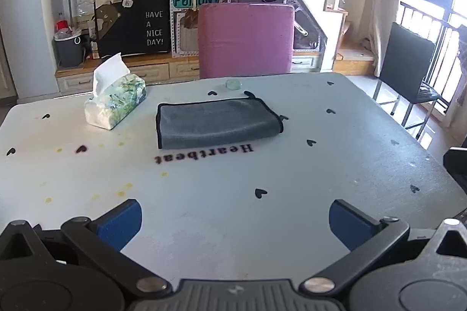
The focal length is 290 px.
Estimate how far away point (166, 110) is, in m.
0.730
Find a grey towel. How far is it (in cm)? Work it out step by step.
Pixel: (192, 125)
Edge pixels: (156, 129), (274, 112)
Size in the image = √((274 − 156)² + (129 − 112)²) = 119 px
Physical size ≈ 29.5 cm
Distance from the camera = focal length × physical size ÷ size in the image = 290 × 29.5 ÷ 119 = 71.9 cm
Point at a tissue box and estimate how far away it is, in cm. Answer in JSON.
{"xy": [105, 110], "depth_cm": 63.9}
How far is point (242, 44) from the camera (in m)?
2.077
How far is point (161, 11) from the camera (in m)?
2.033
